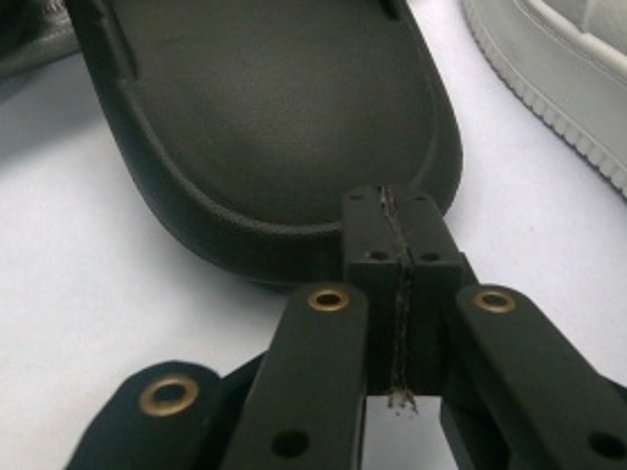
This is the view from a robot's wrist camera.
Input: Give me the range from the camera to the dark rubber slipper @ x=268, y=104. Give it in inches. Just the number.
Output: 5.1
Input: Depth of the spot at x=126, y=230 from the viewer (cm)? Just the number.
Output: 14.1
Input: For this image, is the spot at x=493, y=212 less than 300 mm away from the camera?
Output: Yes.
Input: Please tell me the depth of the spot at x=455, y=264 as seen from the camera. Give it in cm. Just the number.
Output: 7.9
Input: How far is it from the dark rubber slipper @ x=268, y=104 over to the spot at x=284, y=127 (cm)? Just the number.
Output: 0.9
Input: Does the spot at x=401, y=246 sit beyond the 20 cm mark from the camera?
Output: No.
